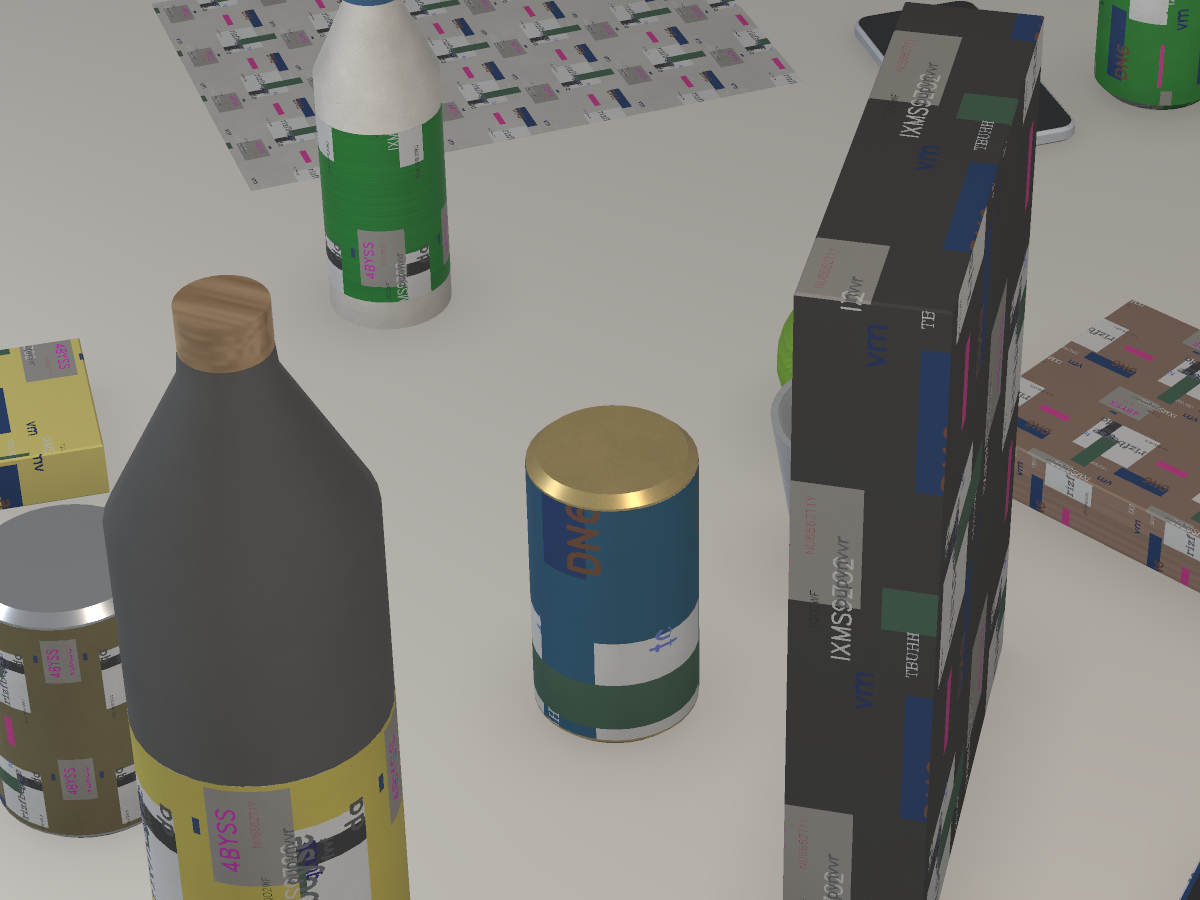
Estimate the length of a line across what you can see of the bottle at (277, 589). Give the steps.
Real size: about 8.6 cm
Edges: (113, 602), (386, 582)
Size in pixels = sqrt((386 - 113)^2 + (602 - 582)^2) = 274 px
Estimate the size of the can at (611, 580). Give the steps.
Real size: about 13.3 cm
Edges: (611, 405), (611, 742)
Size in pixels = 742 - 405 = 337 px
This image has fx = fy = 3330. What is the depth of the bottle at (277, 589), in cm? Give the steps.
Distance = focal length * real size / size in pixels = 3330 * 8.6 / 274 = 104.5 cm
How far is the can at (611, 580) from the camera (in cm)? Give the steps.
Distance = focal length * real size / size in pixels = 3330 * 13.3 / 337 = 131.4 cm
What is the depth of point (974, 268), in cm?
107.5
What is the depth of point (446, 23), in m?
1.794
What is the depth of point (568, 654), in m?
1.288
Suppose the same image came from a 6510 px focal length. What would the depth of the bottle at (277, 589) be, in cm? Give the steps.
Distance = focal length * real size / size in pixels = 6510 * 8.6 / 274 = 204.3 cm
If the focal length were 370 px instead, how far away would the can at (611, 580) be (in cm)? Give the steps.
Distance = focal length * real size / size in pixels = 370 * 13.3 / 337 = 14.6 cm
